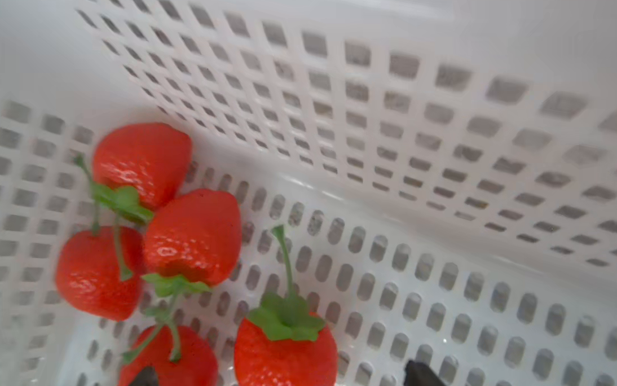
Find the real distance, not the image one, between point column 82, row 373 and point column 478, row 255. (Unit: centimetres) 20.3 cm
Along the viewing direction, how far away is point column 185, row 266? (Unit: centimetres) 15.1 cm
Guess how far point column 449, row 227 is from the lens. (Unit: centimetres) 15.8 cm
